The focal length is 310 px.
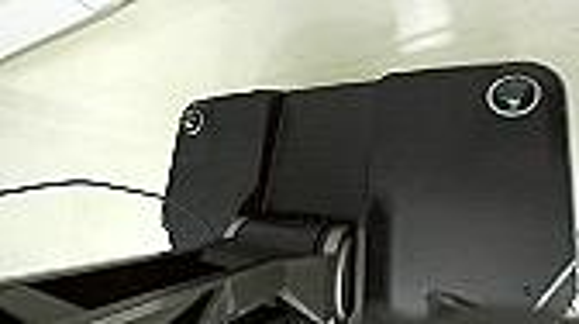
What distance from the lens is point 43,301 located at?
0.178 m

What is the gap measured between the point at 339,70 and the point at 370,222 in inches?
19.54

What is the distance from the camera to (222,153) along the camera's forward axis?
1.968 feet

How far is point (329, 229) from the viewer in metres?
0.400

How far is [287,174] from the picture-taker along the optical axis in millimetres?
557

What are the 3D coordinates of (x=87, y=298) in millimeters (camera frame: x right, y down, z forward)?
(-158, 107, 244)

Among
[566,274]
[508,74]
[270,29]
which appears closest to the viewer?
[566,274]

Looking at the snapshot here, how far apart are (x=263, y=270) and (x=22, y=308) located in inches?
6.97

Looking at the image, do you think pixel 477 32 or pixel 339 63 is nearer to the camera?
pixel 477 32

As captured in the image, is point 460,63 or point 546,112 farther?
point 460,63

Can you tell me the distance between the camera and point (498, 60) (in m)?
0.649

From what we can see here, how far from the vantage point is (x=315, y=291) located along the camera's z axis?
356 mm

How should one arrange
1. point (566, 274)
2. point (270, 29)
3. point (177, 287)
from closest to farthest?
1. point (177, 287)
2. point (566, 274)
3. point (270, 29)

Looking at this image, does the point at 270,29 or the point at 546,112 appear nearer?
the point at 546,112

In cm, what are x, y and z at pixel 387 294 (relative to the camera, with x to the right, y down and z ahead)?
(12.7, 17.1, 40.1)

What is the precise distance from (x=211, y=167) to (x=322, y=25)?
0.509m

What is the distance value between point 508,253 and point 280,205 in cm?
32.7

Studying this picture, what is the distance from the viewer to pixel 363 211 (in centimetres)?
43.5

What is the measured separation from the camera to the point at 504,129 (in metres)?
0.390

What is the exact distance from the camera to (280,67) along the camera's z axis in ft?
2.906

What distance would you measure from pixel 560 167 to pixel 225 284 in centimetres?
39.1

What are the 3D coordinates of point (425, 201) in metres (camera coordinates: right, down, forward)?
(0.181, 0.053, 0.412)

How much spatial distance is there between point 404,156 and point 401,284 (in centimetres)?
16.9
